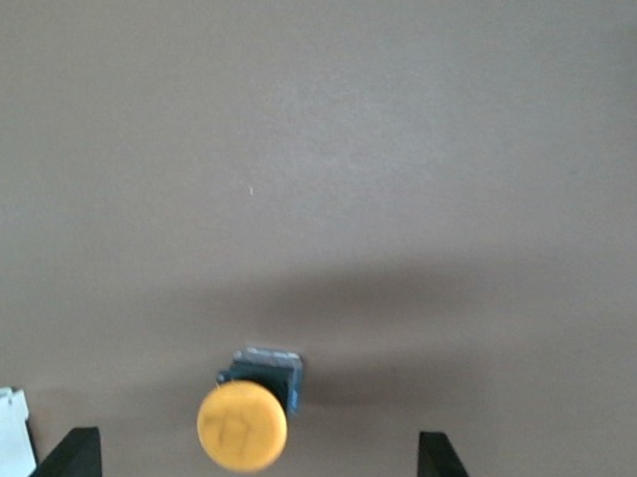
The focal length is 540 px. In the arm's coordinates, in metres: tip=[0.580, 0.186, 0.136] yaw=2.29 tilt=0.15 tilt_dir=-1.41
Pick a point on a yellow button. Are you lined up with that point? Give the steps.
Yellow button: pixel (243, 424)
Spot straight below the gripper: (309, 346)
Gap right in the picture ≈ -0.021 m
Gap up in the picture ≈ -0.018 m
Picture right, in the arm's axes = (cos(yaw), sin(yaw)) = (cos(2.29), sin(2.29)) = (-0.659, 0.752)
Picture up, in the arm's axes = (-sin(yaw), cos(yaw)) = (-0.752, -0.659)
Move = gap right * picture right + gap up * picture up = -0.021 * (-0.659, 0.752) + (-0.018) * (-0.752, -0.659) = (0.027, -0.004) m
New position = tip + move = (0.580, 0.186) + (0.027, -0.004) = (0.607, 0.182) m
Distance to move = sqrt(0.027^2 + (-0.004)^2) = 0.027 m
Lined up (within 0.02 m)? 0.027 >= 0.02, so no
